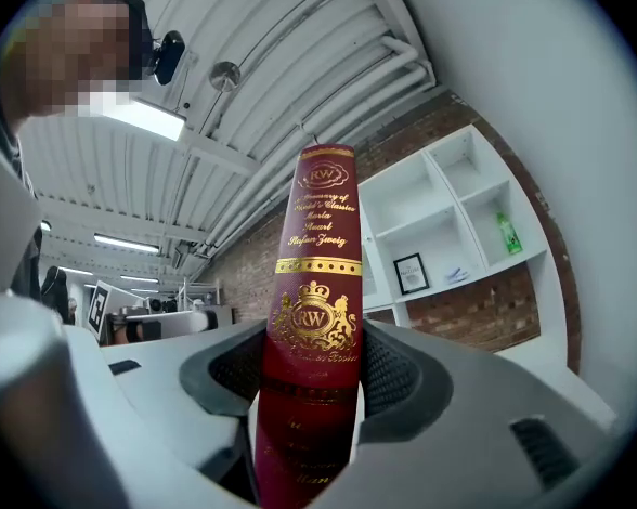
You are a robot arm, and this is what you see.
Q1. What is the distance between the camera and the surface at (323, 167)?
A1. Roughly 10.4 cm.

Q2. Which is at a greater distance from the camera, the surface at (278, 327) or the surface at (408, 107)?
A2. The surface at (408, 107).

Q3. So how far is the surface at (198, 221) from the surface at (290, 294)?
A3. Roughly 321.8 cm.

Q4. How far away does the surface at (260, 96) sit from the point where this was shot?
A4. Roughly 97.0 cm.

Q5. Compared with the surface at (198, 221), is the surface at (290, 294) farther from the camera? Write 1 for yes and 0 for no.
A5. 0

